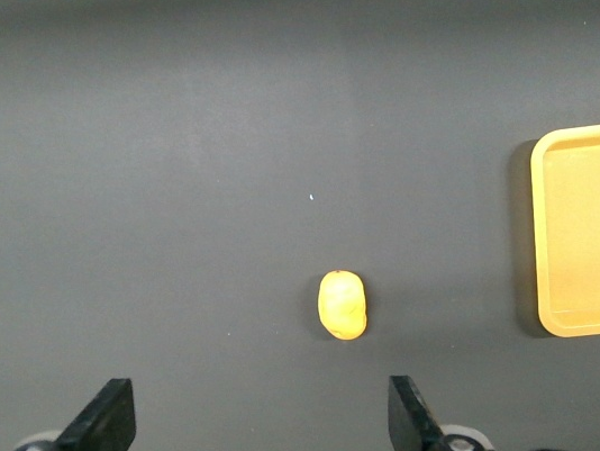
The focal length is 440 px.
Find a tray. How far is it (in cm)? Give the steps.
Pixel: (587, 169)
Opposite edges: (588, 127), (588, 334)
Size in pixels = 334 - 127 = 207 px
Physical size ≈ 26.4 cm
Distance from the camera = focal length · physical size / size in pixels = 440 · 26.4 / 207 = 56.1 cm
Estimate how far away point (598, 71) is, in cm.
54.5
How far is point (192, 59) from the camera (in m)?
0.567
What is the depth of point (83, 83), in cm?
57.7
